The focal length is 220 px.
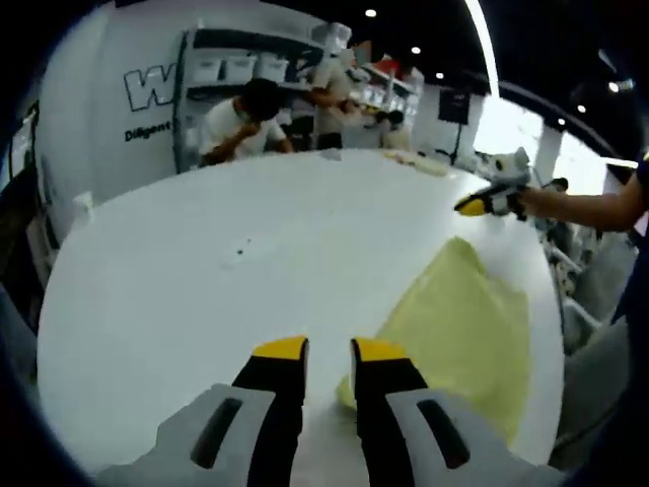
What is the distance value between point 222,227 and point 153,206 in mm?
186

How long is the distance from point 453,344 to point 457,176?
85.8 centimetres

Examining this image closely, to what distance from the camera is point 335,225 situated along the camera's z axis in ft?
1.132

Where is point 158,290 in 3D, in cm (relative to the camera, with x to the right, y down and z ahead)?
(-20.4, 5.3, 19.3)

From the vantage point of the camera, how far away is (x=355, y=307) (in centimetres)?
23.3

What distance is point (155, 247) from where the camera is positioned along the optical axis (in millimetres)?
241

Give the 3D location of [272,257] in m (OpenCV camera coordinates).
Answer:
(-0.074, 0.015, 0.271)

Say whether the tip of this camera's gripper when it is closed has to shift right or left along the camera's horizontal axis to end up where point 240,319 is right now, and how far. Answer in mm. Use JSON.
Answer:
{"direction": "left", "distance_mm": 88}

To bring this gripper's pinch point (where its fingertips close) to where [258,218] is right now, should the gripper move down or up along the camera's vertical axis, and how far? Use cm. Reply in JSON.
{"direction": "up", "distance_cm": 9.3}

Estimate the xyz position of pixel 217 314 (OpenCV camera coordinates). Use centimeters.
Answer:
(-11.7, 7.1, 19.5)

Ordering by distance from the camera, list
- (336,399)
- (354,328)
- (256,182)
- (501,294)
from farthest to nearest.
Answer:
(256,182) → (501,294) → (354,328) → (336,399)

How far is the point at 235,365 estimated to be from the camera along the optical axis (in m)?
0.159

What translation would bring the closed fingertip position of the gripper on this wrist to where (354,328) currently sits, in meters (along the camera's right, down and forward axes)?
(0.028, 0.035, 0.088)

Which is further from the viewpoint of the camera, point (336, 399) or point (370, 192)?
point (370, 192)

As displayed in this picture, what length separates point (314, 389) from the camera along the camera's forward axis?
15.8cm

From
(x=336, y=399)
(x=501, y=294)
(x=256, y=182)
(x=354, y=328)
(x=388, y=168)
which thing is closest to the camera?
(x=336, y=399)

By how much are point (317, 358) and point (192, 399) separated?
12.7 centimetres

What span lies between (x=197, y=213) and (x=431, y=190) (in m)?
0.595

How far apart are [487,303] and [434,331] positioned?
0.128 m

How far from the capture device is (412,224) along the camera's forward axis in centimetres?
39.3

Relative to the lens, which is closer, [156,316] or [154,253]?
[156,316]

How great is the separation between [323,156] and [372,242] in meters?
0.398

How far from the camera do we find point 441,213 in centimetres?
46.4

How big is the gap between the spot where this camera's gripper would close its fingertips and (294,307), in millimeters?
103

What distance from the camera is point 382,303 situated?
242mm

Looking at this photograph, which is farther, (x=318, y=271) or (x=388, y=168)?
(x=388, y=168)

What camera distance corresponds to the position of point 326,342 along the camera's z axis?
0.643 feet
